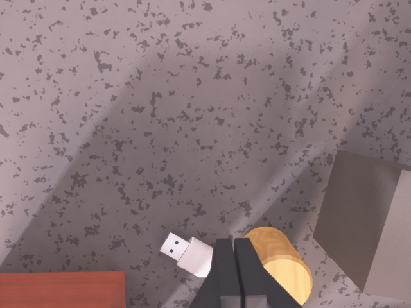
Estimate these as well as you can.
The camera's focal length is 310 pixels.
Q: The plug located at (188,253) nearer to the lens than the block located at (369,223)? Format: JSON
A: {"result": false}
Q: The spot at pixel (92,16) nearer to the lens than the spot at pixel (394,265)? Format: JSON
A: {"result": false}
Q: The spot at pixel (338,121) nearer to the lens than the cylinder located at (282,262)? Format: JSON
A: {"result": false}
